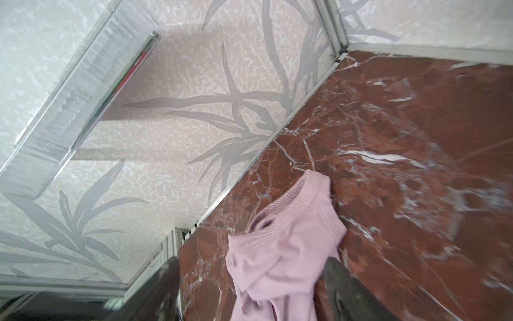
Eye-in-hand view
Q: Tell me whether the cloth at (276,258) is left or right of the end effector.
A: right
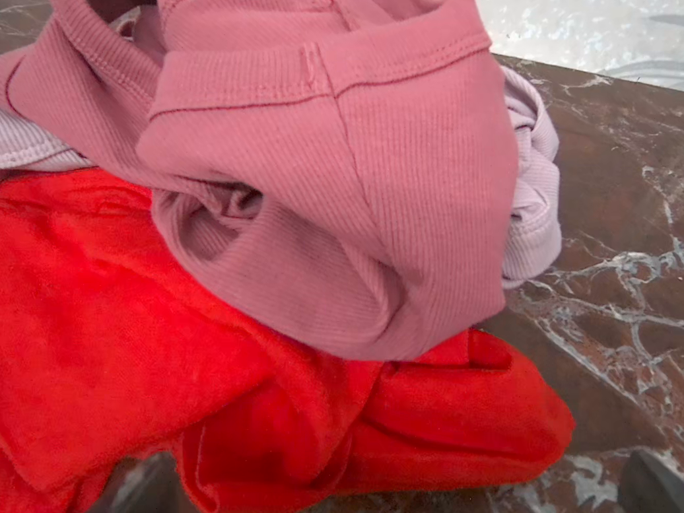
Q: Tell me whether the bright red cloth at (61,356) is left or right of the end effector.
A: left
